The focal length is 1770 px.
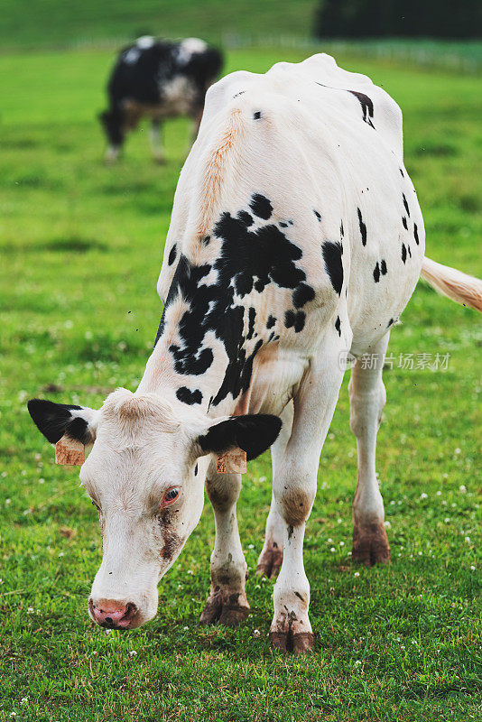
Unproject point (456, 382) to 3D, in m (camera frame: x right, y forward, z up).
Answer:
(2.41, 19.86, -0.24)

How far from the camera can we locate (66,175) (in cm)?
4219

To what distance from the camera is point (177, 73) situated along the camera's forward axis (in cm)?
4706

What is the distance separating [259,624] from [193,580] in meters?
1.27

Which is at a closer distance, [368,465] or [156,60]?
[368,465]

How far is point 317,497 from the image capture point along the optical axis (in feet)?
47.0

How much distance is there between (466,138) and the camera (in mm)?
46625

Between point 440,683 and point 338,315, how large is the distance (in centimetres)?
206

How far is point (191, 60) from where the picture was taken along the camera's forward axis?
47219mm

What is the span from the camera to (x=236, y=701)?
8.81 metres

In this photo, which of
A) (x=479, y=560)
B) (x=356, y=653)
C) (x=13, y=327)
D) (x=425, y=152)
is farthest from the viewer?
(x=425, y=152)

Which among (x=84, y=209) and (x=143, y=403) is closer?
(x=143, y=403)

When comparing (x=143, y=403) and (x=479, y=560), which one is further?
(x=479, y=560)

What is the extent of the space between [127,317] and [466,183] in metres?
15.5

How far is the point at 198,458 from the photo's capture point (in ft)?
26.4

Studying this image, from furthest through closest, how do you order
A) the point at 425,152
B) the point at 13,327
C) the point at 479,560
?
the point at 425,152, the point at 13,327, the point at 479,560

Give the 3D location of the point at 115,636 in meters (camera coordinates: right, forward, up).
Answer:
(-0.73, 10.23, -1.59)

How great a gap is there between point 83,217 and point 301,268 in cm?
2656

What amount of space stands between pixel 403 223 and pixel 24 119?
4938cm

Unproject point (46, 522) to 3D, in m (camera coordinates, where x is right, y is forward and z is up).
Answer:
(-1.48, 13.46, -1.23)

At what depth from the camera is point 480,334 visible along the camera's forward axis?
75.7 feet

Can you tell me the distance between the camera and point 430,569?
11812 mm

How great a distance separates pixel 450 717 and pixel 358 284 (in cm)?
317
